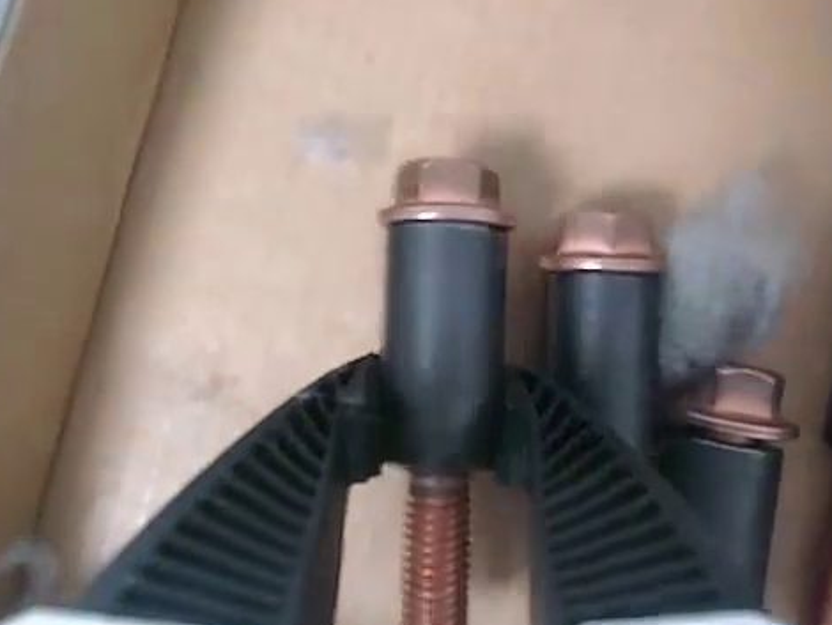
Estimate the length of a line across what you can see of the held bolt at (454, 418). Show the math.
Physical size ≈ 1.5 cm
Endpoints: (395, 418), (498, 418)
Size in pixels = 498 - 395 = 103 px
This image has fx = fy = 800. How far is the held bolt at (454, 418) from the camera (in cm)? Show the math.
Depth = focal length × physical size / size in pixels = 800 × 1.5 / 103 = 11.7 cm
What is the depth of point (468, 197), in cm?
11.4
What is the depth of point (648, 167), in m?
0.14
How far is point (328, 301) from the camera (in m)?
0.14
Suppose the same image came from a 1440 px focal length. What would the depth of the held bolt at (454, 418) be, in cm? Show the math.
Depth = focal length × physical size / size in pixels = 1440 × 1.5 / 103 = 21.0 cm
